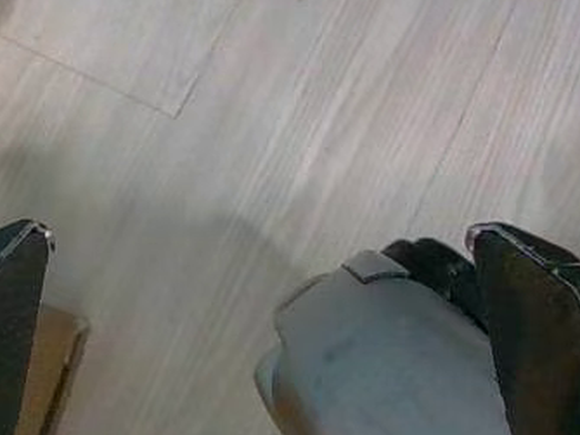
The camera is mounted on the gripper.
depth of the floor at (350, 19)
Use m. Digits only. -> 0.558
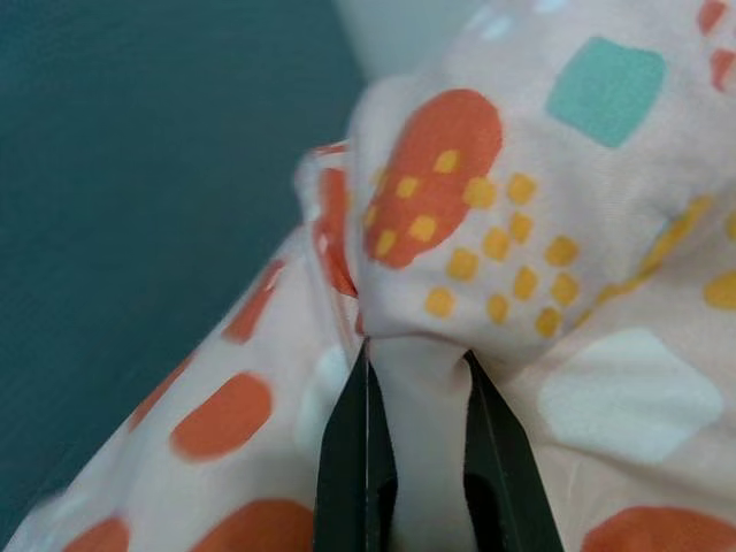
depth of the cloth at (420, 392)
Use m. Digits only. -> 0.071
